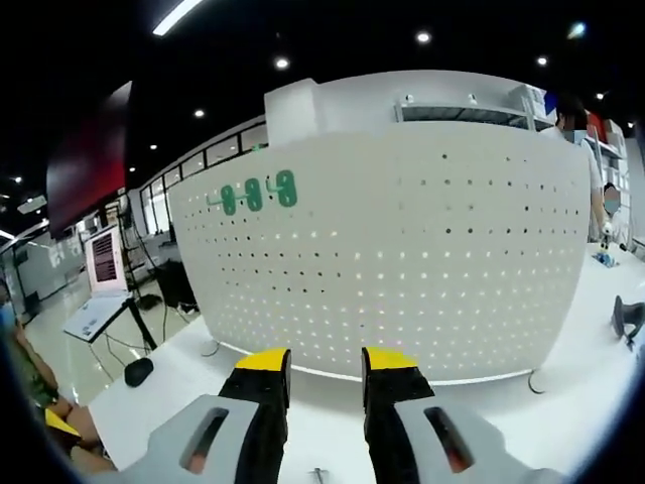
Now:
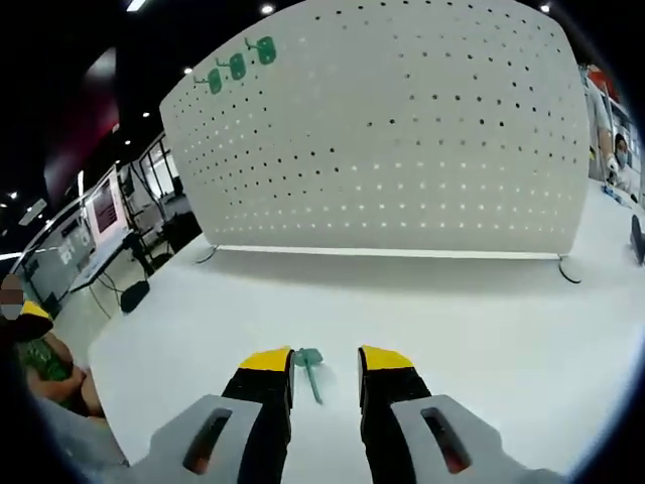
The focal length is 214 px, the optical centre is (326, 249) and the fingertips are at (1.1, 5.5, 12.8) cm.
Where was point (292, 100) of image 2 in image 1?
[306, 241]
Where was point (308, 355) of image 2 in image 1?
[319, 470]
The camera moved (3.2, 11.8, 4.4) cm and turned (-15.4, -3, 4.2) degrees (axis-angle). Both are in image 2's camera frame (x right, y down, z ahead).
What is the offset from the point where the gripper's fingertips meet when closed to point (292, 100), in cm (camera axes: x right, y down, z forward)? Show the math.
Match in image 1: (306, 241)
Lens distortion: too large to triangulate
Estimated depth ≈ 21.1 cm
Right of the camera ≈ -4.0 cm
Down from the camera ≈ -18.2 cm
From the fingertips = (right, down, depth) - fingertips = (-4.0, -18.2, 21.1) - (1.1, 5.5, 12.8) = (-5.1, -23.7, 8.3) cm
Is that point where the fingertips would close? no
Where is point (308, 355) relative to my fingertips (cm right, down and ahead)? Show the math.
Match in image 1: (319, 470)
Lens distortion: too large to triangulate
Estimated depth ≈ 15.5 cm
Right of the camera ≈ -1.4 cm
Down from the camera ≈ 8.4 cm
From the fingertips = (right, down, depth) - fingertips = (-1.4, 8.4, 15.5) - (1.1, 5.5, 12.8) = (-2.5, 2.9, 2.7) cm
Is that point where the fingertips would close? no
